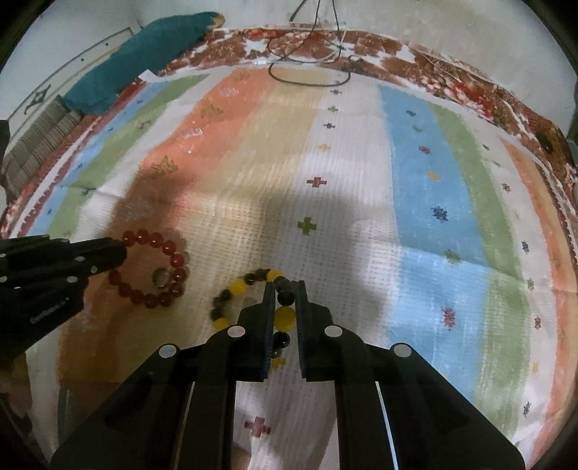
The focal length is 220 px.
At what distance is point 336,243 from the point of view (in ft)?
0.602

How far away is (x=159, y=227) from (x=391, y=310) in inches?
8.95

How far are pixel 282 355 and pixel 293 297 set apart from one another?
6.1cm

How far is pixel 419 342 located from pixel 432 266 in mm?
69

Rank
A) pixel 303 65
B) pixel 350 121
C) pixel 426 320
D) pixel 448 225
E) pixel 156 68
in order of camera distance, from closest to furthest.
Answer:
1. pixel 426 320
2. pixel 448 225
3. pixel 350 121
4. pixel 303 65
5. pixel 156 68

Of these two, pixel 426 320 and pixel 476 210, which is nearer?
pixel 426 320

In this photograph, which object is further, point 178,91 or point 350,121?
point 178,91

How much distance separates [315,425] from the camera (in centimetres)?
11.5

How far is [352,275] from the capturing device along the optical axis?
17.0 centimetres

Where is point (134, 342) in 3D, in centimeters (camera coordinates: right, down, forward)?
(-13.3, 9.1, 14.2)

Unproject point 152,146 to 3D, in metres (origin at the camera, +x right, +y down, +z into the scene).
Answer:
(-0.202, -0.133, 0.265)

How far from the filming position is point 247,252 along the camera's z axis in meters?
0.185

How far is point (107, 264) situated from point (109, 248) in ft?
0.041

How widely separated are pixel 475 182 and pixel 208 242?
355 millimetres

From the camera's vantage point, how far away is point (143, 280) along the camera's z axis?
17.0 cm

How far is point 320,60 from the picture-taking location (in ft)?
1.392

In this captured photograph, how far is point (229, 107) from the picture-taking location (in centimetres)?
30.2

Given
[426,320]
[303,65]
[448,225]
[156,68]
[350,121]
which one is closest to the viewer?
[426,320]

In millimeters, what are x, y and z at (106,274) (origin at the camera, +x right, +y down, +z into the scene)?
(-185, 38, 167)

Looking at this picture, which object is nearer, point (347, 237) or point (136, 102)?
point (347, 237)

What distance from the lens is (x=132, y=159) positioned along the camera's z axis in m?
0.255

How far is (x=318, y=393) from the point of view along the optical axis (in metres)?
0.128

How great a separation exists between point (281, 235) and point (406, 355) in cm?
14.4
